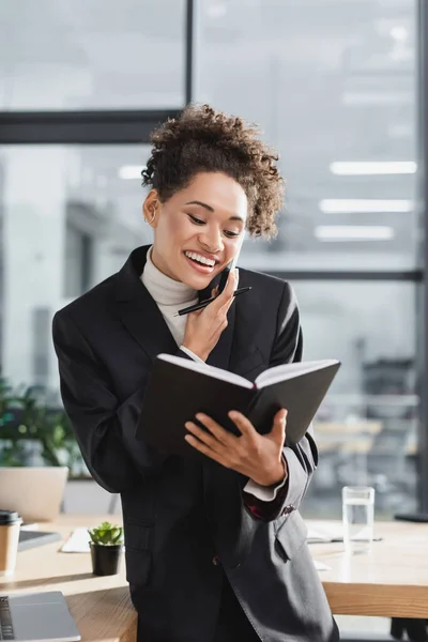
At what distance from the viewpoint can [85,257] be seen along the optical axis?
14.5ft

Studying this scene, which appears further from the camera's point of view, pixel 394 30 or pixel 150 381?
pixel 394 30

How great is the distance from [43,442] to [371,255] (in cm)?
178

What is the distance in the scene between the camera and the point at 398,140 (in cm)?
429

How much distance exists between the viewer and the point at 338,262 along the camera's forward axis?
14.0 ft

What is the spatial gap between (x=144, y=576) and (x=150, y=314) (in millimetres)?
473

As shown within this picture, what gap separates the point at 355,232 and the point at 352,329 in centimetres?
46

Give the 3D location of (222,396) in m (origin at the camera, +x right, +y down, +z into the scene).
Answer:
(0.01, 0.11, 1.34)

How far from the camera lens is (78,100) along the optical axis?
4500 millimetres

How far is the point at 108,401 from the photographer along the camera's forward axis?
1.57m

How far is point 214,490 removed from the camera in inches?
61.2

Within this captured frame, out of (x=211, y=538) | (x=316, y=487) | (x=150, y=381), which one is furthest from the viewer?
(x=316, y=487)

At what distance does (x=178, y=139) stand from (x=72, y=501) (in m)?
1.84

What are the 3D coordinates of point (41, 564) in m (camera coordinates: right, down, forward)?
(-0.40, 0.56, 2.03)

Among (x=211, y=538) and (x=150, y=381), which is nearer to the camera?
(x=150, y=381)

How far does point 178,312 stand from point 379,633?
2.72 metres

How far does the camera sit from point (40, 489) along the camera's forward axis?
250 cm

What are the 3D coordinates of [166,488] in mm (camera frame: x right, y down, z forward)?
(-84, 296, 1565)

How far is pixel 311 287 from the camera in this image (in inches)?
167

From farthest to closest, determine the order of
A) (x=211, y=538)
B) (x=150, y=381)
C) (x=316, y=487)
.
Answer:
(x=316, y=487) → (x=211, y=538) → (x=150, y=381)

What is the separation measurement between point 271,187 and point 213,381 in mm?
553

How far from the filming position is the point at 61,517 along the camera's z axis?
272 cm

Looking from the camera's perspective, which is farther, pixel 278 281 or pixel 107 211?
pixel 107 211
